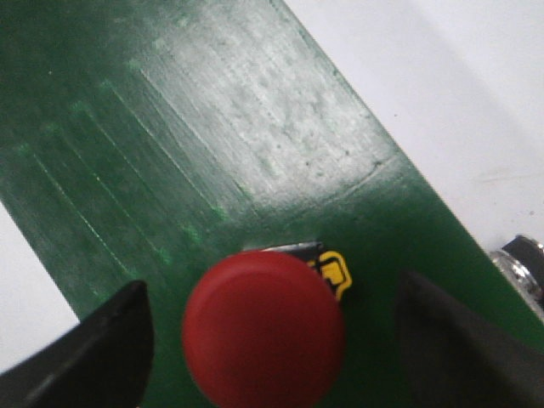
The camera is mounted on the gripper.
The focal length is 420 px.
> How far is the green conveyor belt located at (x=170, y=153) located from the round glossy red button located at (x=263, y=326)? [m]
approx. 0.089 m
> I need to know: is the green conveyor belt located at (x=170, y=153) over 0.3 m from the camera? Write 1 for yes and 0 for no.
0
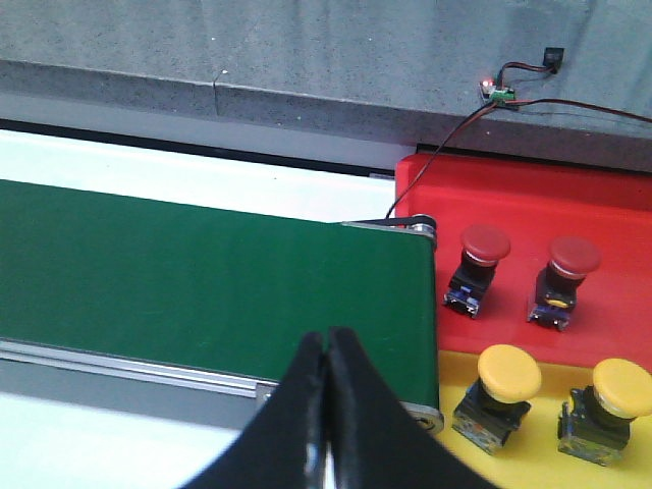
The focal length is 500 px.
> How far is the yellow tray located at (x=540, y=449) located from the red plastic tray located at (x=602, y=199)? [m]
approx. 0.307 m
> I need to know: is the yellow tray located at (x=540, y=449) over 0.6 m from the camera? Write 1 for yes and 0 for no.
0
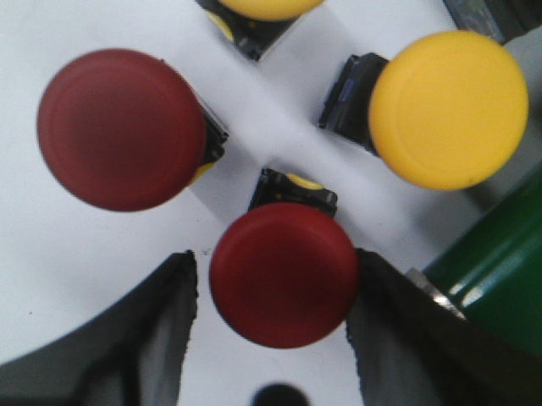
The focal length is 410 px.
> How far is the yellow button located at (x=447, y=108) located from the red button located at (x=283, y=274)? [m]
approx. 0.057 m
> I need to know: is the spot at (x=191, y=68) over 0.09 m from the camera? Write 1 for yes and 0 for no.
1
